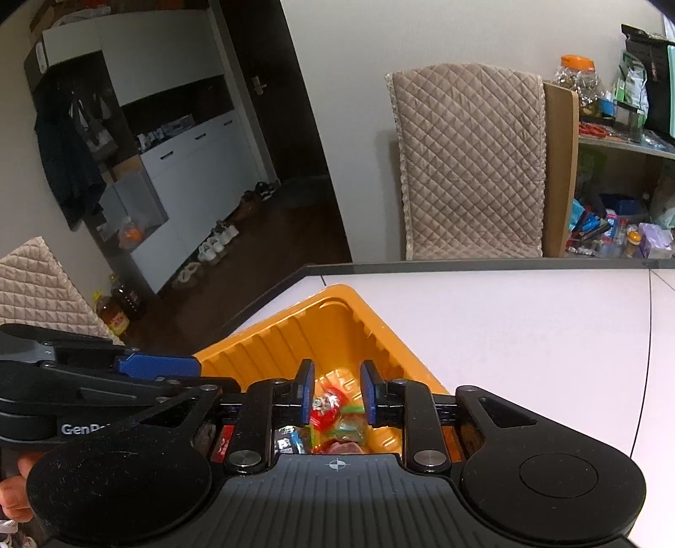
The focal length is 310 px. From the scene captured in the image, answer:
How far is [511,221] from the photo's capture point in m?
0.815

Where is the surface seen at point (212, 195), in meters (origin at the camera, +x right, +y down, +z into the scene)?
(-0.972, -0.744, 2.252)

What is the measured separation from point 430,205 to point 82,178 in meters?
1.862

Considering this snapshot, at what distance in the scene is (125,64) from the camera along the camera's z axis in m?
1.260

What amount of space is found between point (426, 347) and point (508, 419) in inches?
7.97

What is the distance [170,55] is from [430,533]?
2656 mm

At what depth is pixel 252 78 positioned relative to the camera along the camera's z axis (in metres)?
2.292

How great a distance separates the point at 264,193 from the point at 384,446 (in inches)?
108.98

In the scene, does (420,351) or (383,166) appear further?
(383,166)

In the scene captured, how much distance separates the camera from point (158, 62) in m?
1.504

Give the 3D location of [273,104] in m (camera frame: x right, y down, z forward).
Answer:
(-0.569, -1.667, 2.426)

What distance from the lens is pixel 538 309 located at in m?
0.265

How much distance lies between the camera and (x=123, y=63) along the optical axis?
1245 millimetres

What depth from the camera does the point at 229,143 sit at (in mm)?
2353

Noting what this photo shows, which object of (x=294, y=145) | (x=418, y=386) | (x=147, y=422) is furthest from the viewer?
(x=294, y=145)

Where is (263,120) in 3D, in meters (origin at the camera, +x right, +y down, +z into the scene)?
(-0.679, -1.577, 2.561)

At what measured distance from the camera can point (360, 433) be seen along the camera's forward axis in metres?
0.207

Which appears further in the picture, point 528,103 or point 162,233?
point 162,233

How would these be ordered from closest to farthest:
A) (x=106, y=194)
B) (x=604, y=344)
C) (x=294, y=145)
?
(x=604, y=344), (x=106, y=194), (x=294, y=145)

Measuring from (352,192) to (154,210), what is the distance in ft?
4.529

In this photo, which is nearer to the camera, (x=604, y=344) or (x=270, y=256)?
(x=604, y=344)

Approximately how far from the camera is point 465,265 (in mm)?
339

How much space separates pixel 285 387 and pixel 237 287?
1787mm
